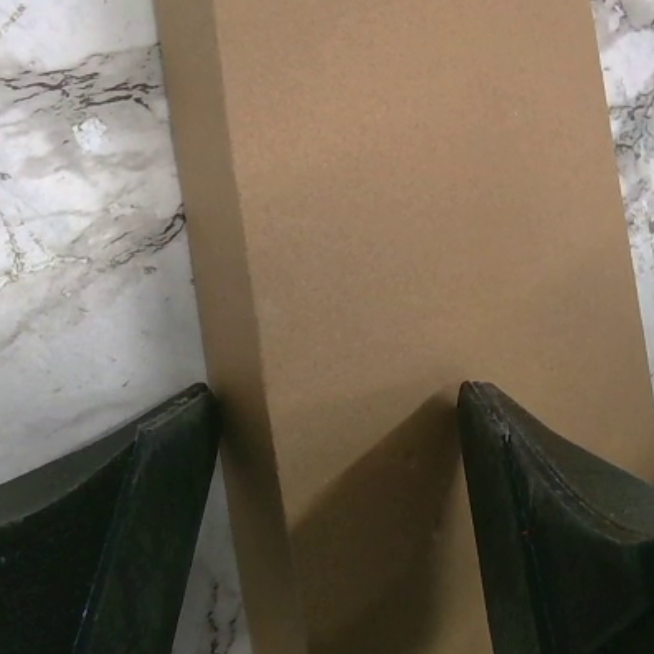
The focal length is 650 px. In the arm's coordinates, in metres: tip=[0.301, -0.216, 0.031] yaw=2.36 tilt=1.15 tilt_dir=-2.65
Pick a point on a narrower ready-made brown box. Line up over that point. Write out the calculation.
Narrower ready-made brown box: pixel (388, 114)
Where the gripper would land: (336, 397)
Gap right in the picture ≈ 0.005 m
Gap up in the picture ≈ 0.066 m
Picture right, in the arm's axes = (cos(yaw), sin(yaw)) = (cos(2.36), sin(2.36)) = (-0.710, 0.704)
Picture up, in the arm's axes = (-sin(yaw), cos(yaw)) = (-0.704, -0.710)
Move = gap right * picture right + gap up * picture up = 0.005 * (-0.710, 0.704) + 0.066 * (-0.704, -0.710) = (-0.050, -0.043) m
Target = tip + move = (0.301, -0.216) + (-0.050, -0.043) = (0.251, -0.259) m
Length of the move = sqrt((-0.050)^2 + (-0.043)^2) = 0.066 m
Lined up before moving (within 0.02 m)? 0.066 >= 0.02, so no
